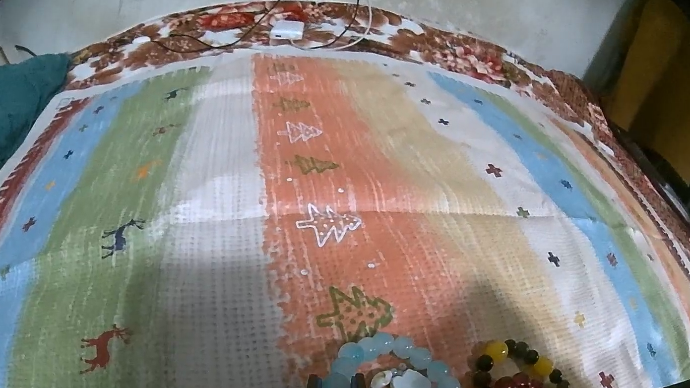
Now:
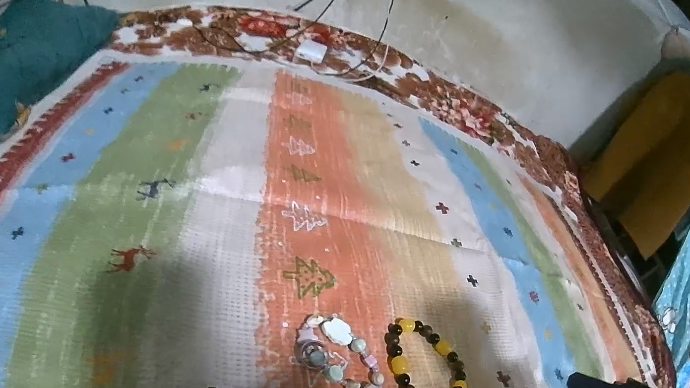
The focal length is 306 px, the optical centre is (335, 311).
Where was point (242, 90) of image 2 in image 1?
[216, 85]
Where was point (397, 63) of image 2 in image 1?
[385, 22]
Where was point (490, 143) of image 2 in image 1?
[507, 86]
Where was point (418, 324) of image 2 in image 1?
[510, 345]
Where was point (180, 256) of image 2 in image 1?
[164, 332]
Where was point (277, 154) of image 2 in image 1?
[274, 146]
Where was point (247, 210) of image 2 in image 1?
[247, 234]
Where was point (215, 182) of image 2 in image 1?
[197, 206]
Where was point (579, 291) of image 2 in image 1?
[643, 237]
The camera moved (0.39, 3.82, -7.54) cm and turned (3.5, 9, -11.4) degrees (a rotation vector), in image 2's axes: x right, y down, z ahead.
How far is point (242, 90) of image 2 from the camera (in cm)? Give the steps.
Match in image 1: (216, 85)
Lens distortion: too large to triangulate
Depth by eye: about 36.0 cm
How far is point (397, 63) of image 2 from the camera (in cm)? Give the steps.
Match in image 1: (385, 22)
Lens distortion: too large to triangulate
Depth by eye: about 63.3 cm
